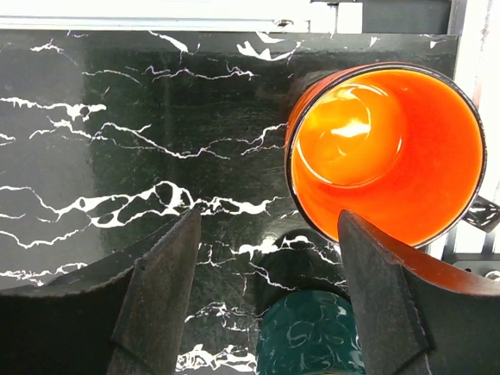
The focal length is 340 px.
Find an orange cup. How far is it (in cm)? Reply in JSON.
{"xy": [384, 146], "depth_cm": 22.5}
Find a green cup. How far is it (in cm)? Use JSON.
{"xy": [308, 334], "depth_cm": 20.8}
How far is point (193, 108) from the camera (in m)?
0.23
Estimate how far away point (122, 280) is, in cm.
7.6
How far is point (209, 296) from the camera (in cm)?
26.6
